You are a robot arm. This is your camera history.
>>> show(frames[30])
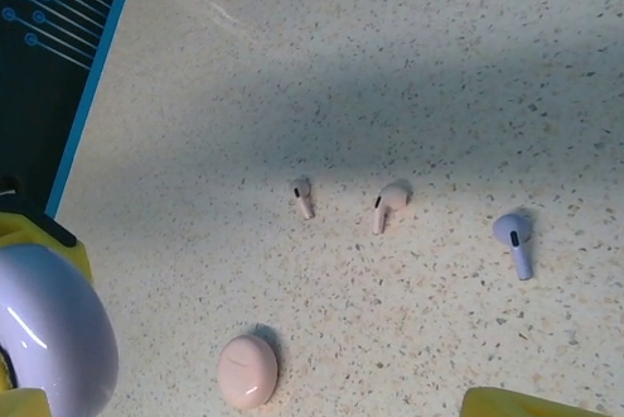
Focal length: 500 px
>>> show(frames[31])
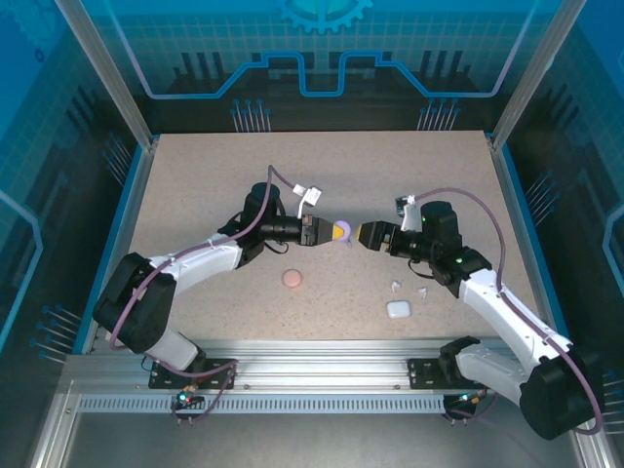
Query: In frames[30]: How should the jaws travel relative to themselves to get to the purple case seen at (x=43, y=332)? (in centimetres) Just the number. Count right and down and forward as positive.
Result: [-4.6, -0.4, 1.9]
